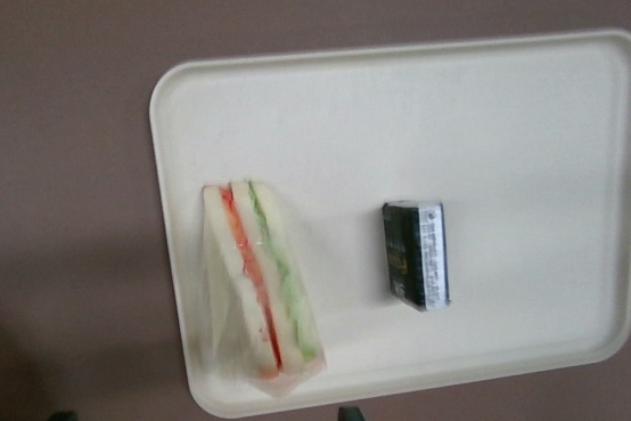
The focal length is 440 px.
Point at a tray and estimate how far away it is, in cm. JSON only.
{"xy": [494, 123], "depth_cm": 35.2}
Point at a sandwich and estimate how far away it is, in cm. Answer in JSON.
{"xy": [260, 280], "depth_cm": 29.1}
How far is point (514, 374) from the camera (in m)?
0.397
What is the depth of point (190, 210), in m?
0.337
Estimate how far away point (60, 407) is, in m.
0.353
